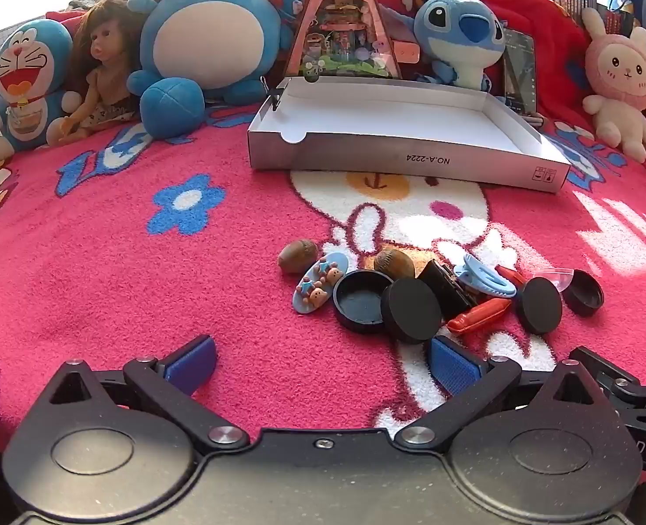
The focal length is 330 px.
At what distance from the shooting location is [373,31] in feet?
1.20

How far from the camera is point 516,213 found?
23.5cm

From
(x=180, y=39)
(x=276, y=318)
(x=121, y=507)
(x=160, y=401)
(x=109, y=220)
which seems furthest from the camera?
(x=180, y=39)

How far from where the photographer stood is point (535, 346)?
147mm

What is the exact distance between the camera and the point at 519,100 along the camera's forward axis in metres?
0.45

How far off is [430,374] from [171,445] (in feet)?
0.38

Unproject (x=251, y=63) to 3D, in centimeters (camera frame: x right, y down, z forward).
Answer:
(-9.6, -26.6, 37.2)

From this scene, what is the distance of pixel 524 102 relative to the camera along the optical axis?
1.485ft

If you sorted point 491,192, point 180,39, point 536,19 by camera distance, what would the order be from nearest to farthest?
point 491,192
point 180,39
point 536,19

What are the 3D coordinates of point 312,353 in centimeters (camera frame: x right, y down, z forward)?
(-0.5, 4.2, 14.8)

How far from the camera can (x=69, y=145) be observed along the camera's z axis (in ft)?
1.15

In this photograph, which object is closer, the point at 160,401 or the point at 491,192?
the point at 160,401

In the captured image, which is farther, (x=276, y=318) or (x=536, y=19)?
(x=536, y=19)

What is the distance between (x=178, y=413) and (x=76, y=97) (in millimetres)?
578

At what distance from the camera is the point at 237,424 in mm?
123

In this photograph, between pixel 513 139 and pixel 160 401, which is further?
pixel 513 139

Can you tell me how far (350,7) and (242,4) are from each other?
147 millimetres

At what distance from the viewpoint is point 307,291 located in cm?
16.4

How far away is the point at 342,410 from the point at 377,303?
0.193ft

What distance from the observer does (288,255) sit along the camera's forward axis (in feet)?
0.59

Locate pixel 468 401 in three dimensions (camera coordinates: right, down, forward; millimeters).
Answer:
(36, 35, 70)

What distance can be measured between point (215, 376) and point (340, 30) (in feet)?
1.49

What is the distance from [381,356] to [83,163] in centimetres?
38.0
